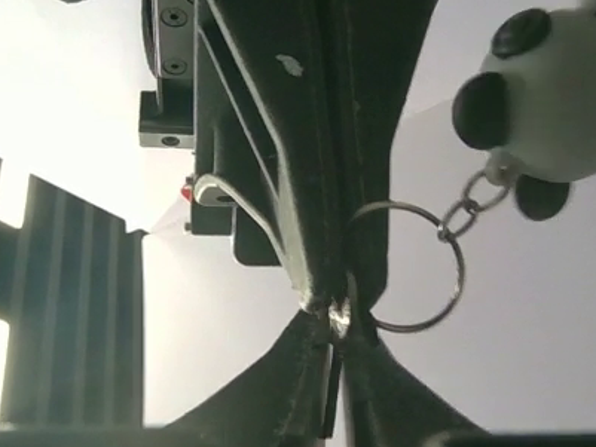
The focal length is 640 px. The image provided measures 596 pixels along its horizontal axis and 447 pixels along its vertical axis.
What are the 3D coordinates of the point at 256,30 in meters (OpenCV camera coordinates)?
(-0.008, -0.037, 0.124)

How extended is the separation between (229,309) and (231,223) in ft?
2.337

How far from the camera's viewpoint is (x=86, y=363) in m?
3.735

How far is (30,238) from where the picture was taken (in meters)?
3.605

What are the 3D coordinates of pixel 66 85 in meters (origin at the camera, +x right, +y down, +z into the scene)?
(-0.281, -0.168, 0.808)

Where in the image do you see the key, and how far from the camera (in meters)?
(338, 312), 0.108 meters

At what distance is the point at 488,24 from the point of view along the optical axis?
808 mm

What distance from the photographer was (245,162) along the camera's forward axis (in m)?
0.170

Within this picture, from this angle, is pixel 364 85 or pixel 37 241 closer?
pixel 364 85

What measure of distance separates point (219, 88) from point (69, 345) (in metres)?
3.772

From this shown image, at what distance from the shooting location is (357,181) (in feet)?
0.358

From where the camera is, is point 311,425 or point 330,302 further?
point 330,302

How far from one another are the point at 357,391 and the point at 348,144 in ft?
0.142

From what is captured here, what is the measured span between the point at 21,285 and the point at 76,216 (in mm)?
559

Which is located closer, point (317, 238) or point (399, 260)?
point (317, 238)

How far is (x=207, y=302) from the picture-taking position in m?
0.987

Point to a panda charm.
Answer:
(558, 100)

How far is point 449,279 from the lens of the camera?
0.803 meters

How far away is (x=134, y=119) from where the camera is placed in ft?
2.852
